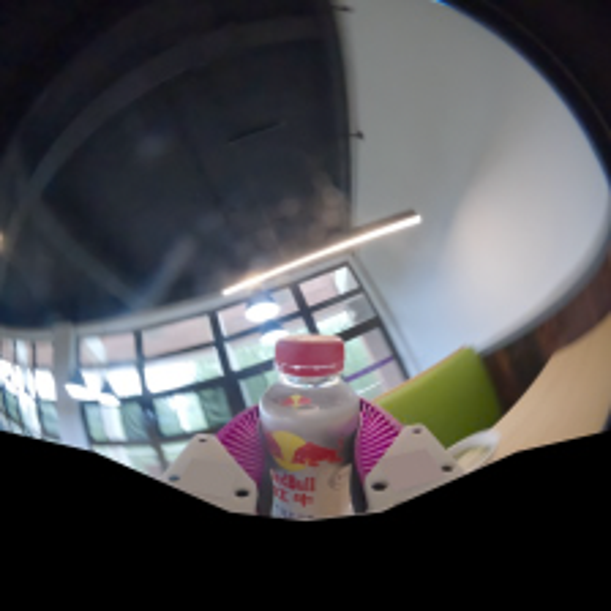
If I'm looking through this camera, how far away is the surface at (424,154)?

128 cm

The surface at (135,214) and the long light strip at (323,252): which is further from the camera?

The surface at (135,214)

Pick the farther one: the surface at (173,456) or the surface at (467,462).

The surface at (173,456)

